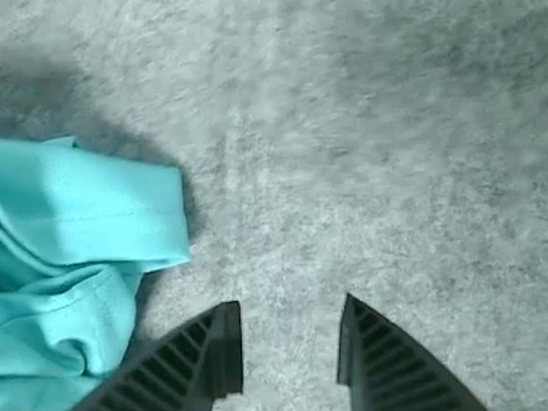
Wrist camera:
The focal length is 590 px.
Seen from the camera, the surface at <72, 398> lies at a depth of 0.20 m.
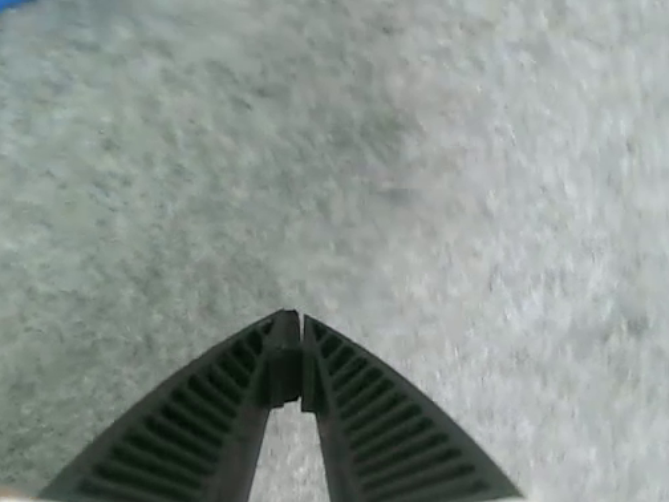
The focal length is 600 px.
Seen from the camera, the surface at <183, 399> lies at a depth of 0.10 m.
